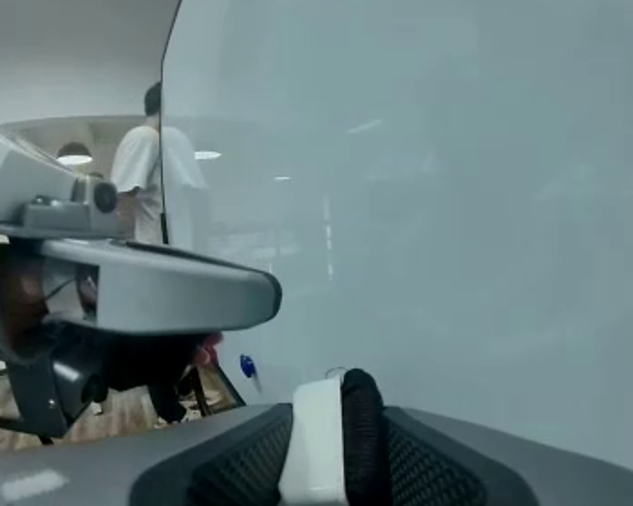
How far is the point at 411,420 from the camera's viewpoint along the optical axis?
0.270ft

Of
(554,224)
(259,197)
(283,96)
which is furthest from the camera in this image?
(259,197)

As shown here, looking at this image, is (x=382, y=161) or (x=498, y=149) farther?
(x=382, y=161)

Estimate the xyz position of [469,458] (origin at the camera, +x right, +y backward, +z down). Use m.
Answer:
(0.040, -0.055, 0.054)

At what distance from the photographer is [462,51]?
0.280 ft

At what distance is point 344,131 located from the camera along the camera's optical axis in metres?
0.146

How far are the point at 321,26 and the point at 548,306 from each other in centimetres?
19.3

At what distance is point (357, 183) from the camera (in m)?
0.145

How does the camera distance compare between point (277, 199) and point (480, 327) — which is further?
point (277, 199)

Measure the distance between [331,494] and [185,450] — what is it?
0.052m

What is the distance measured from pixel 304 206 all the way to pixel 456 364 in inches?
5.32

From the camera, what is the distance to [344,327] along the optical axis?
0.171 meters

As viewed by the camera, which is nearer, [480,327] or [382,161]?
[480,327]

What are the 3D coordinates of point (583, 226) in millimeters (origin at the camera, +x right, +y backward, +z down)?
(83, -64, -10)

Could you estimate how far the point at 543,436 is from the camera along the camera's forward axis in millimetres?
74

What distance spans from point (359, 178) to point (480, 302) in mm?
87

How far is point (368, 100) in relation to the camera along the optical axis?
5.07 inches

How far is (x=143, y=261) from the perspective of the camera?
0.312 ft

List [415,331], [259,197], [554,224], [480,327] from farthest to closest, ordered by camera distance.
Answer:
[259,197] → [415,331] → [480,327] → [554,224]

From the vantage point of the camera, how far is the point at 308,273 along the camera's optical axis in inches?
7.74

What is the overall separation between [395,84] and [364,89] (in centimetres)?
2.0

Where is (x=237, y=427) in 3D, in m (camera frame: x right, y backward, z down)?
(-0.027, -0.079, 0.057)

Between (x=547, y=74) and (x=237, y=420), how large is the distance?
0.157 m
